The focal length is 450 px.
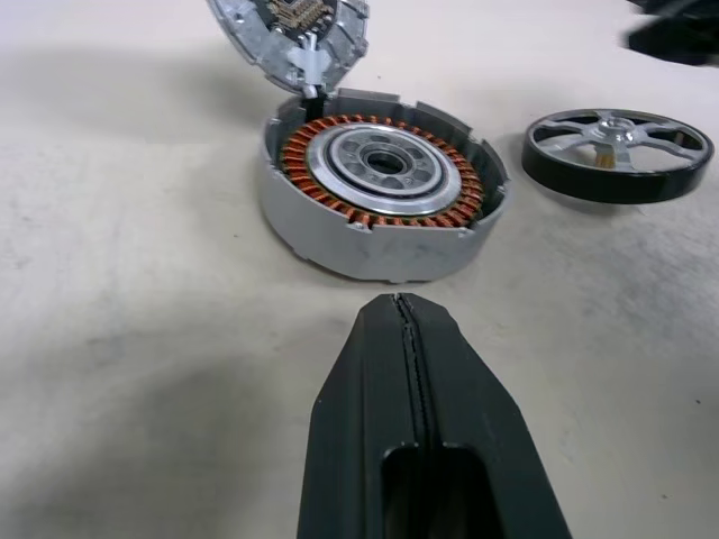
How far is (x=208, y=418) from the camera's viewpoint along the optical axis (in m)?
0.113

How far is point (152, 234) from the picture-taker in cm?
15.3

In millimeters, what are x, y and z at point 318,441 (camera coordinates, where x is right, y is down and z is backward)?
(-6, 25, -63)

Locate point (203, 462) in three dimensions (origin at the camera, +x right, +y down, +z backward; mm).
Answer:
(-37, 47, -106)

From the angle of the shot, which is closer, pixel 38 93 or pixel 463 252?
pixel 463 252

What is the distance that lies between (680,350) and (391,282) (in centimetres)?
10.8

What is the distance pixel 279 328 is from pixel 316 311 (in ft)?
0.045

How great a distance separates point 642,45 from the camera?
0.638 ft

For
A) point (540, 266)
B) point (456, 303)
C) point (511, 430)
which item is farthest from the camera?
point (540, 266)

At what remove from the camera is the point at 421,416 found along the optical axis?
0.204 feet

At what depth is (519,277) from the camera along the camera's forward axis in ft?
0.558

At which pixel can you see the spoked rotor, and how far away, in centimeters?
[618, 152], 20.3 centimeters

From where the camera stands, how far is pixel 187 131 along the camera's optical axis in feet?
0.655

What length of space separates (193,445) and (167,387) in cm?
1.8

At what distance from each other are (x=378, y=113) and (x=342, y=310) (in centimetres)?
10.0

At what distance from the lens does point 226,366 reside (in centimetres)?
12.4

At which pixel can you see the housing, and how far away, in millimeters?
(382, 181), 158 millimeters

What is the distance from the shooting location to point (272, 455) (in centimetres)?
11.0

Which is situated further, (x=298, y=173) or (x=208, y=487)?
(x=298, y=173)
